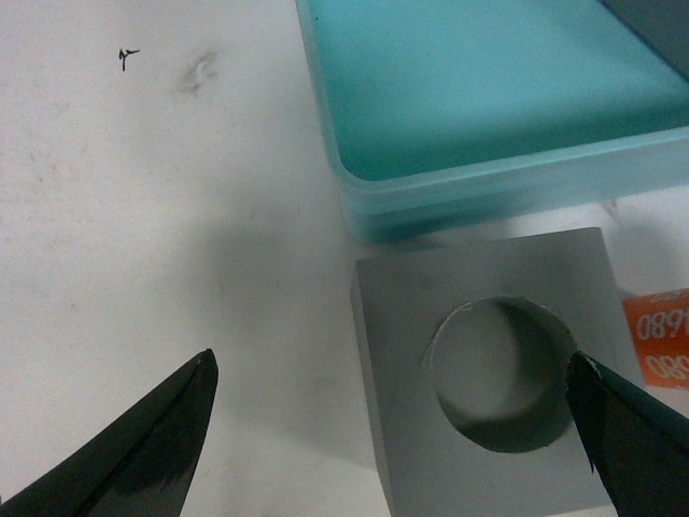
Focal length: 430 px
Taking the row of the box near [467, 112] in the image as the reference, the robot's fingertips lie below it.
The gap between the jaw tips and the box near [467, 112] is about 0.196 m.
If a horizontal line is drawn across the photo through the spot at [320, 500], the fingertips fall above it.
